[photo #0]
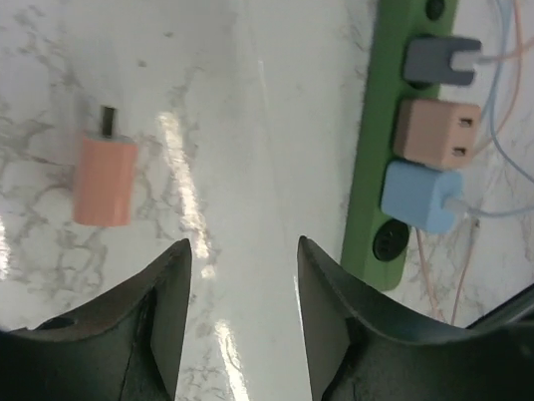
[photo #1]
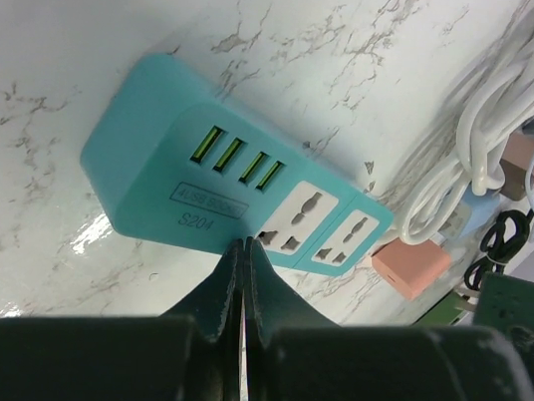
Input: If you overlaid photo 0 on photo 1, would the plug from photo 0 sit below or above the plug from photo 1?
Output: above
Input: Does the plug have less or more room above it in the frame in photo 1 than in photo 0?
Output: more
